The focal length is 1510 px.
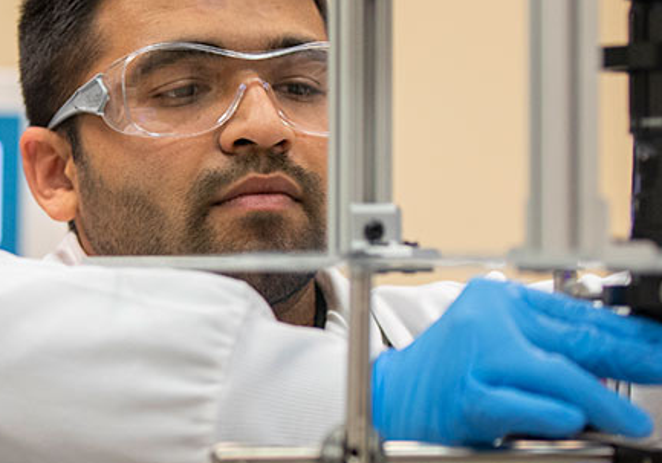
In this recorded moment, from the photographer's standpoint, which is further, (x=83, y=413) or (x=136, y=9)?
(x=136, y=9)

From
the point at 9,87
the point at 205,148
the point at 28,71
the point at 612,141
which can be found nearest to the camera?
the point at 612,141

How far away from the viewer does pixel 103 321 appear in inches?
34.9

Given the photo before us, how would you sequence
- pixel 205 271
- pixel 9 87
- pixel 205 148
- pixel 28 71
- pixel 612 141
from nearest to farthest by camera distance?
pixel 612 141, pixel 205 271, pixel 205 148, pixel 28 71, pixel 9 87

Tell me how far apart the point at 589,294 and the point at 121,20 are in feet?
2.31

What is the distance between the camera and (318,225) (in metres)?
1.42

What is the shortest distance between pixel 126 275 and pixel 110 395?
0.27ft

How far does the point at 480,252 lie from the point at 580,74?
13cm

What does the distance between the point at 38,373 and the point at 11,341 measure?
1.3 inches

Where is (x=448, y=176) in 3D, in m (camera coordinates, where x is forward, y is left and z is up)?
(1.15, -0.09, 0.04)

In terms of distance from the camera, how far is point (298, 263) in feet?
2.75

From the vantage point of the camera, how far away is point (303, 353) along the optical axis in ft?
2.99

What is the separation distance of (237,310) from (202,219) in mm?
524

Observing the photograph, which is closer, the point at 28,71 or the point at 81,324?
the point at 81,324

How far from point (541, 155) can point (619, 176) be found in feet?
0.24

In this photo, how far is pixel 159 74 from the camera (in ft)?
4.56

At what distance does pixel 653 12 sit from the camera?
83 centimetres

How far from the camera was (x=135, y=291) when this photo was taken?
0.90 m

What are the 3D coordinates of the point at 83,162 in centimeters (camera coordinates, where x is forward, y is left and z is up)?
(153, 25, 7)

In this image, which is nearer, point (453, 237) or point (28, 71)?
point (453, 237)

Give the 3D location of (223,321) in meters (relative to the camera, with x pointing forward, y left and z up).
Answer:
(0.88, 0.06, -0.05)

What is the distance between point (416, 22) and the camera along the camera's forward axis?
3.09ft

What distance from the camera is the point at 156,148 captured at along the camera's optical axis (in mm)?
1416
